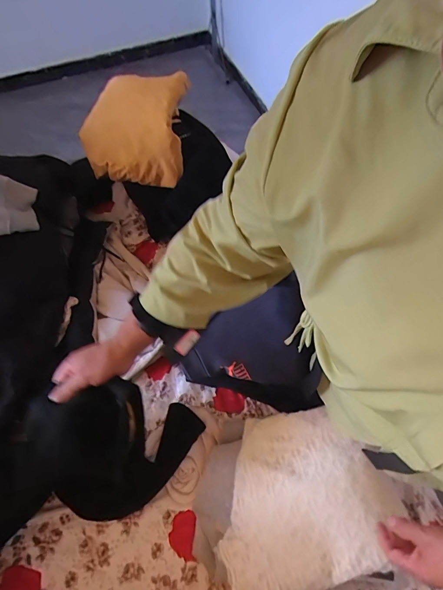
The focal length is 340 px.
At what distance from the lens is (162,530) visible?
0.621m

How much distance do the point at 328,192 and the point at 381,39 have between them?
79 millimetres

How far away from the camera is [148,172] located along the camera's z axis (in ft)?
2.719

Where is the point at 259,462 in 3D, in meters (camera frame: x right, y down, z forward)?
(0.066, 0.295, 0.596)

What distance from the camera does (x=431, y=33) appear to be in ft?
0.469

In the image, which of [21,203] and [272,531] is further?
[21,203]

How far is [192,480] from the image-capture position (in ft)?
2.156

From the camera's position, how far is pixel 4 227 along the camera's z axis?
730 mm

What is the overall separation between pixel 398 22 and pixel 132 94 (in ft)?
2.870

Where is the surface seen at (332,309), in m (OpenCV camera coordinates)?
(0.086, 0.012, 0.264)

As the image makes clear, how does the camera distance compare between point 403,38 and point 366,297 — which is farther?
point 366,297

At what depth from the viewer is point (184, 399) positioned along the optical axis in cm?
73.1

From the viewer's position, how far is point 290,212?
250mm

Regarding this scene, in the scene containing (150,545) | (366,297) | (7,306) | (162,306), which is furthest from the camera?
(7,306)

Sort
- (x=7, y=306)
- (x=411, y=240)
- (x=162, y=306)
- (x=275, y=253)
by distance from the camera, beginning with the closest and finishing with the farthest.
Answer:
(x=411, y=240) < (x=275, y=253) < (x=162, y=306) < (x=7, y=306)

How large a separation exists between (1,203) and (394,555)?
0.928 m

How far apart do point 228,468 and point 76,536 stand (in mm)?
304

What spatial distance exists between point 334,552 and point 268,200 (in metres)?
0.518

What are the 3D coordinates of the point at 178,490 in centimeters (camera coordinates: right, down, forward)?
(-8.2, 37.5, 64.7)

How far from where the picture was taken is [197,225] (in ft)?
1.306

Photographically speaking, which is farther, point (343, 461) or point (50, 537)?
point (50, 537)

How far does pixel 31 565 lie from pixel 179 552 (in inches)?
10.37

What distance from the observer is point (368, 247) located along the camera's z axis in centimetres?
21.1
